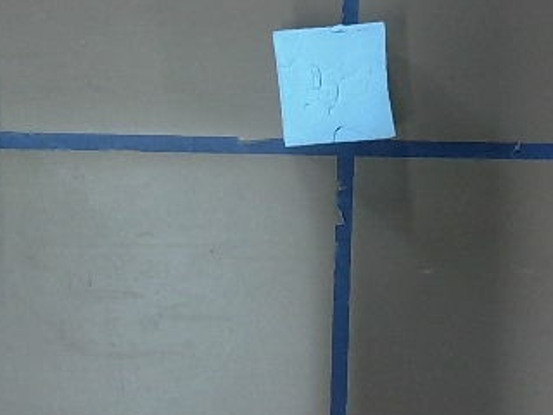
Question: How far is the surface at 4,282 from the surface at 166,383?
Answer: ~0.114 metres

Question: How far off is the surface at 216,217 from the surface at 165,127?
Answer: ~0.061 metres

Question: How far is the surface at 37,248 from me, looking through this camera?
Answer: ~0.485 metres

